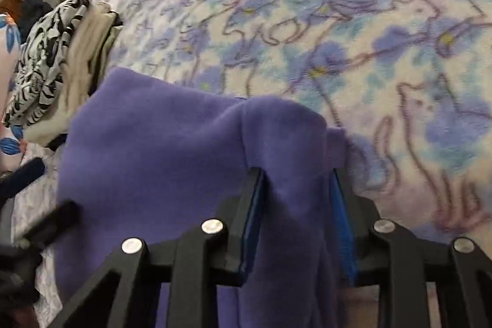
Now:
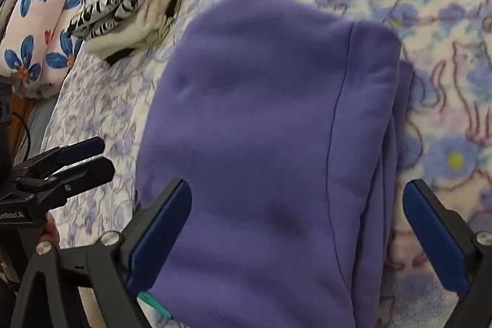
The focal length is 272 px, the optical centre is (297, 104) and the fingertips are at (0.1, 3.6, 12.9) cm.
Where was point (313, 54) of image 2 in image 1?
[196, 164]
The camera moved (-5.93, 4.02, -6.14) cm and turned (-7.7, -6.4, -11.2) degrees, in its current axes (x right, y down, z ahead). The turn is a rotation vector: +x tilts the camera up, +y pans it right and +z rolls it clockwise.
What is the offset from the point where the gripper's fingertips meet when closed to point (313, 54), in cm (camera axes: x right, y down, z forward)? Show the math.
Same point in image 1: (196, 164)
Lens distortion: too large to triangulate
Depth: about 19.2 cm
Right of the camera = (x - centre x) * depth / focal length = (313 - 297) * 19.2 / 272 = 1.1 cm
Down from the camera = (y - centre y) * depth / focal length = (54 - 104) * 19.2 / 272 = -3.5 cm
From the fingertips = (right, down, depth) - fingertips = (1.1, -3.5, 19.2) - (0.1, 3.6, 12.9) = (1.0, -7.1, 6.3) cm
Between the fingers? no
